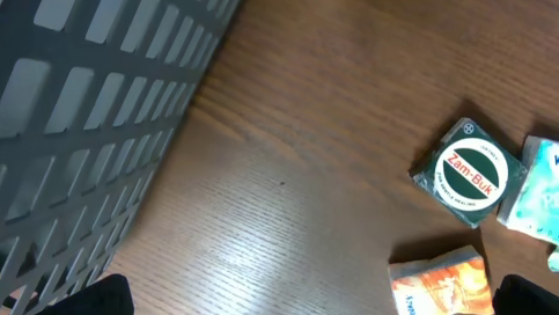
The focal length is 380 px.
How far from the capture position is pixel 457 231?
0.305m

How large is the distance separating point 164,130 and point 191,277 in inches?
5.48

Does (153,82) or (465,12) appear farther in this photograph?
(465,12)

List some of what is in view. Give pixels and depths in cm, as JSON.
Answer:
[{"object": "tin", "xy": [469, 174], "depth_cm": 27.5}]

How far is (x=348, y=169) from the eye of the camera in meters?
0.314

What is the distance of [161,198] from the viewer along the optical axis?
341 millimetres

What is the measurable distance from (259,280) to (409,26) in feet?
0.822

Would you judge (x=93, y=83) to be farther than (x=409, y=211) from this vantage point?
No

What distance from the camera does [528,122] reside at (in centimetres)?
28.9

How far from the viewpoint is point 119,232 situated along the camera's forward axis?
0.995ft

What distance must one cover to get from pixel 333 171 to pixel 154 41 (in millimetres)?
179

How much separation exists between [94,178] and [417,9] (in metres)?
0.261

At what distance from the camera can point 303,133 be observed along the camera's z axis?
317 millimetres

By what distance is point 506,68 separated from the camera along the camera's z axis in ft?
0.947

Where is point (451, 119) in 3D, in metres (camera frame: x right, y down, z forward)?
(0.141, -0.031, 0.298)

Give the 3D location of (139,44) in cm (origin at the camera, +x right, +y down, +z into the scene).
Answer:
(-6.4, -5.2, 18.0)

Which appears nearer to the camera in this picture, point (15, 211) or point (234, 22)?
point (15, 211)

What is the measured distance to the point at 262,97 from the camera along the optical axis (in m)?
0.320
